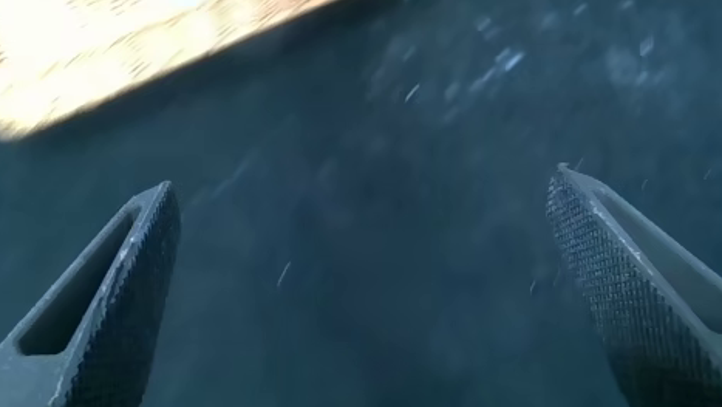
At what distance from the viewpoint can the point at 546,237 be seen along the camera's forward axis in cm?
35.6

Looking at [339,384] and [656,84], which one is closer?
[339,384]

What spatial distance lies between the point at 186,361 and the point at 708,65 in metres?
0.431

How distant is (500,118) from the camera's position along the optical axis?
1.205ft

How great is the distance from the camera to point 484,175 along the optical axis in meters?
0.359

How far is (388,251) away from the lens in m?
0.344

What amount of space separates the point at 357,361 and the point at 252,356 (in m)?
0.070

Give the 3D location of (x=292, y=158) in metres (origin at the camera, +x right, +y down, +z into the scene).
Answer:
(-0.048, -0.031, 0.349)

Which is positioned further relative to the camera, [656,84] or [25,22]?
[656,84]

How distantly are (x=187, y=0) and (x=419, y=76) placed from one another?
0.167 meters

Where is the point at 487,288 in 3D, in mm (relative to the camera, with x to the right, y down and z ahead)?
(85, 58, 346)

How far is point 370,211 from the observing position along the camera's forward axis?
13.70 inches

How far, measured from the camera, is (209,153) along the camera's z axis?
0.344 meters

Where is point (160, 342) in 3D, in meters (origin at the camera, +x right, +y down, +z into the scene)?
(-0.133, 0.092, 0.320)

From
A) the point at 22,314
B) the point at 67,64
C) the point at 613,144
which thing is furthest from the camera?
the point at 613,144

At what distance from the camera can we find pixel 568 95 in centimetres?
37.5

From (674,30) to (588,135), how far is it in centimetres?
11.0

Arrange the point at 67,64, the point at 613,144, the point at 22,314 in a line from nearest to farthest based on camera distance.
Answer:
the point at 67,64 < the point at 22,314 < the point at 613,144

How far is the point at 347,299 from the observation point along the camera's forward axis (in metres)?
0.336

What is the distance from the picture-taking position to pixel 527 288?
349mm

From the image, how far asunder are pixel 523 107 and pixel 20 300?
374 millimetres

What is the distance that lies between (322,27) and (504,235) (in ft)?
0.653
